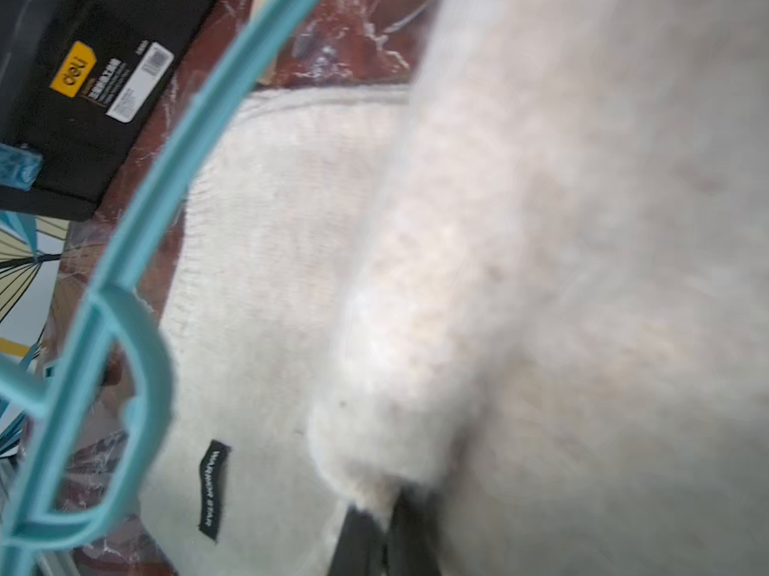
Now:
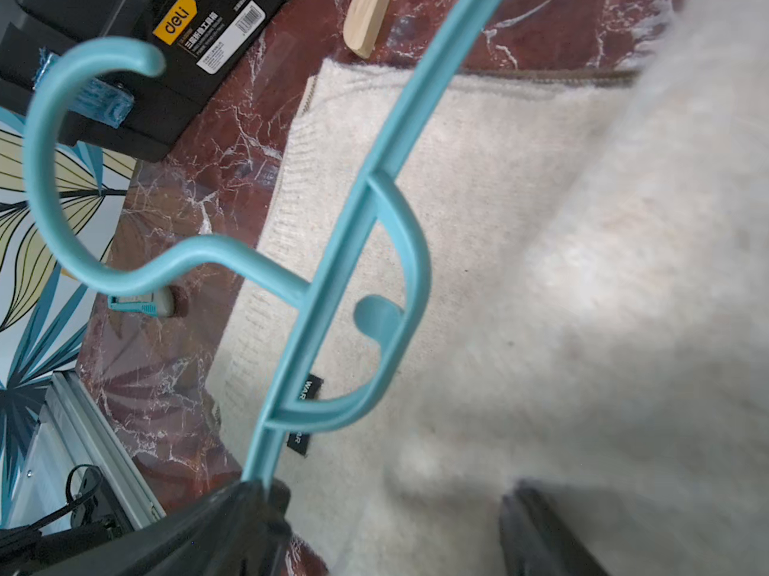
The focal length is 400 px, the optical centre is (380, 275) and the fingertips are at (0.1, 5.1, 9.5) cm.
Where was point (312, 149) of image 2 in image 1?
[211, 187]
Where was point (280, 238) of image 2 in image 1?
[186, 287]
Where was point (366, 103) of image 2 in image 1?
[257, 131]
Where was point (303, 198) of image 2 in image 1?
[206, 242]
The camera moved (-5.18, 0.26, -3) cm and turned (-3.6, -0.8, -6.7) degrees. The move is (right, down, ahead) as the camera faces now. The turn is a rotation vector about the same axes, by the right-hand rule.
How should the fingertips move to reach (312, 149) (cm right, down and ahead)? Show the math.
In image 1: (211, 187)
Lens distortion: small
With the camera's turn undone = (211, 187) rotated by (3.6, 0.8, 6.7) degrees = (228, 142)
Shift in x = 228 - 312 = -84 px
Pixels from centre = 228 - 380 = -152 px
Depth = (focal length * move right - pixels from centre * move ahead) / shift = (400 * (-5.18) - (-152) * (-3)) / (-84) = (-2072 - 456) / (-84) = -2528 / (-84) = 30.1 cm
Right of the camera ≈ -5.1 cm
Down from the camera ≈ -8.8 cm
Offset = (right, down, depth) - fingertips = (-5.1, -8.8, 30.1) - (0.1, 5.1, 9.5) = (-5.2, -13.9, 20.6) cm
If I closed now, would that point be between the fingertips? no
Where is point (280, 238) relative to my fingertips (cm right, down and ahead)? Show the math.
In image 1: (186, 287)
Lens distortion: small
With the camera's turn undone = (186, 287) rotated by (3.6, 0.8, 6.7) degrees = (194, 240)
Shift in x = 194 - 280 = -86 px
Pixels from centre = 194 - 380 = -186 px
Depth = (focal length * move right - pixels from centre * move ahead) / shift = (400 * (-5.18) - (-186) * (-3)) / (-86) = (-2072 - 558) / (-86) = -2630 / (-86) = 30.6 cm
Right of the camera = (x - centre x) * depth / focal length = (280 - 380) * 30.6 / 400 = -7.7 cm
Down from the camera = (y - centre y) * depth / focal length = (238 - 275) * 30.6 / 400 = -2.8 cm
Offset = (right, down, depth) - fingertips = (-7.7, -2.8, 30.6) - (0.1, 5.1, 9.5) = (-7.8, -7.9, 21.1) cm
If I closed now, would that point be between the fingertips? no
